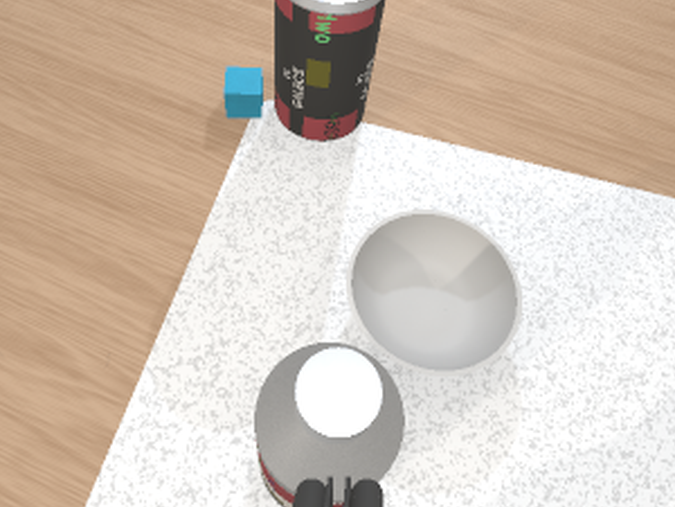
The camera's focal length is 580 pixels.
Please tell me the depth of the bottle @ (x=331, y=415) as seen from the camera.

Roughly 20.4 cm.

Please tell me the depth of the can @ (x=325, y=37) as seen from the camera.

Roughly 32.2 cm.

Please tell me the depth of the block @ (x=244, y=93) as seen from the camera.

Roughly 39.5 cm.

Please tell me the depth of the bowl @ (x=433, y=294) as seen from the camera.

Roughly 36.3 cm.

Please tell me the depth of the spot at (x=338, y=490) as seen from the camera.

Roughly 22.7 cm.

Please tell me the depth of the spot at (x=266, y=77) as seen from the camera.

Roughly 43.8 cm.

